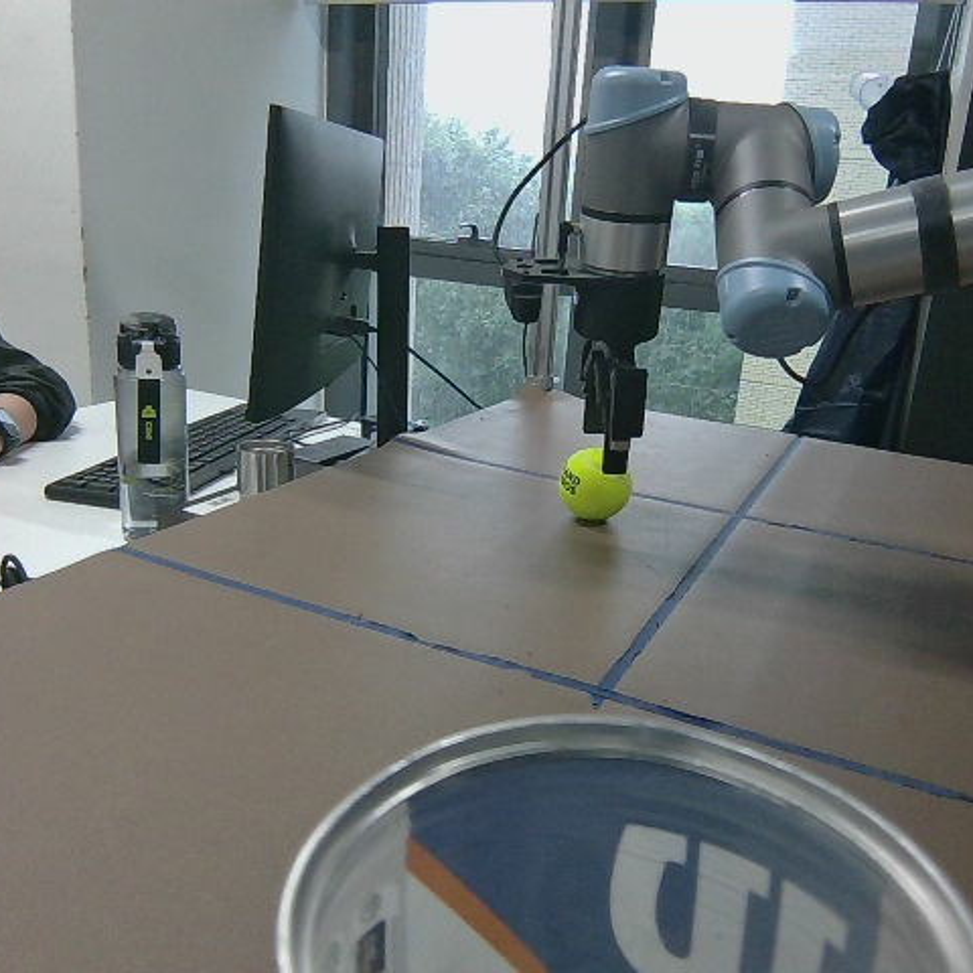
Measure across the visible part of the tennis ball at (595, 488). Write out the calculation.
Physical span ≈ 6.5 cm
Edges: (567, 460), (617, 510)
Span in the image = √((617 − 567)² + (510 − 460)²) = 71 px
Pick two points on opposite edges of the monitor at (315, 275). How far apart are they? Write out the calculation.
Physical span ≈ 31.6 cm
Edges: (307, 398), (327, 121)
Span in the image = √((327 − 307)² + (398 − 121)²) = 278 px
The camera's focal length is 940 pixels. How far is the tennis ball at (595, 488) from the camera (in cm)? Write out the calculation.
Depth = focal length × physical span ÷ span in the image = 940 × 6.5 ÷ 71 = 86.1 cm
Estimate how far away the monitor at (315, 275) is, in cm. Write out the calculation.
Depth = focal length × physical span ÷ span in the image = 940 × 31.6 ÷ 278 = 106.8 cm
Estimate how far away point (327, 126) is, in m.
1.068
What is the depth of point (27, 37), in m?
2.090
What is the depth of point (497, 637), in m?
0.635
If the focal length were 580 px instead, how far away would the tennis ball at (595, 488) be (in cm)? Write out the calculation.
Depth = focal length × physical span ÷ span in the image = 580 × 6.5 ÷ 71 = 53.1 cm
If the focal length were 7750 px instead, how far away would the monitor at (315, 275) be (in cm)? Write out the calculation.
Depth = focal length × physical span ÷ span in the image = 7750 × 31.6 ÷ 278 = 880.9 cm
